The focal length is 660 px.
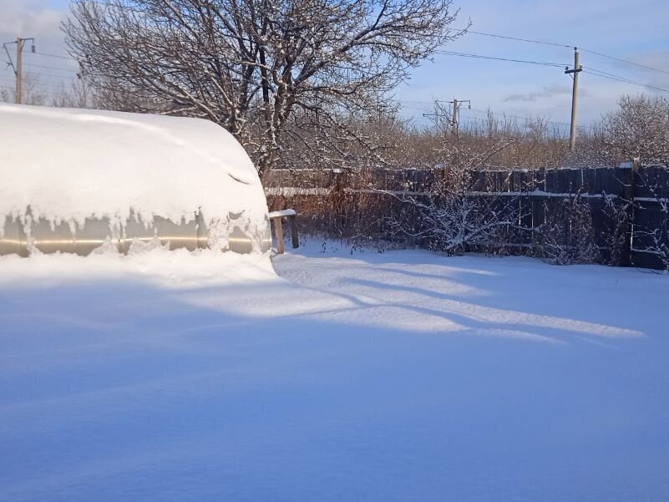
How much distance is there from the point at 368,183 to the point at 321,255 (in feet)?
9.17

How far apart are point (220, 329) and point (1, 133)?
3.54 m

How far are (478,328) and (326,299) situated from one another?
1813 mm

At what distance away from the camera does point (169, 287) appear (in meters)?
7.22

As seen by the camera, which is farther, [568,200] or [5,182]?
[568,200]

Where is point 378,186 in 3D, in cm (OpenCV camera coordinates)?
(102, -149, 1522)

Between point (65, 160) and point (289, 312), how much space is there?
10.4ft

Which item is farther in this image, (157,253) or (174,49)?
(174,49)

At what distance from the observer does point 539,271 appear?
1049 cm

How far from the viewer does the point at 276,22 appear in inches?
516

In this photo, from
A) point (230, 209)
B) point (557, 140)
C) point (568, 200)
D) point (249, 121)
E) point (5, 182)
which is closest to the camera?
point (5, 182)

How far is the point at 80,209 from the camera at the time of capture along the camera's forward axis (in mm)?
7279

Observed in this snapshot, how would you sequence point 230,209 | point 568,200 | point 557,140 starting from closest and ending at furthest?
point 230,209 → point 568,200 → point 557,140

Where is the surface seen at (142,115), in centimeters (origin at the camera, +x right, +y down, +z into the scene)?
(-269, -189, 909)

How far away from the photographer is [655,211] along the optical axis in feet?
36.3

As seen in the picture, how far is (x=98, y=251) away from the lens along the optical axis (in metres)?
7.35

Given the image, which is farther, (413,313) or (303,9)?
(303,9)

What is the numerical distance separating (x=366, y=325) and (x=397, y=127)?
879 inches

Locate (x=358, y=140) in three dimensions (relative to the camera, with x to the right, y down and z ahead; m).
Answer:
(0.53, -2.45, 14.54)

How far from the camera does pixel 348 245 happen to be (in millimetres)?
14950

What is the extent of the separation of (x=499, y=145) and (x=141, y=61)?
8225 mm

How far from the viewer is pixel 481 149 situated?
15.2 m

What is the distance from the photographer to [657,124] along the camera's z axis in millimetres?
27165
